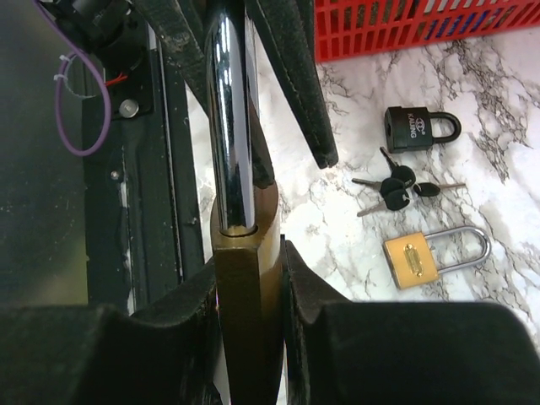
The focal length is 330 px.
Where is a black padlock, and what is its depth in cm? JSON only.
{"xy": [407, 126], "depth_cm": 39.8}
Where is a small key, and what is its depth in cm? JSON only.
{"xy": [398, 198], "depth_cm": 39.4}
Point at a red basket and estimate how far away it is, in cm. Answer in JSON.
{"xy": [351, 27], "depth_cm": 38.3}
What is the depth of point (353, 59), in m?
0.459
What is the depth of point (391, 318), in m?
0.034
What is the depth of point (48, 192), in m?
0.474
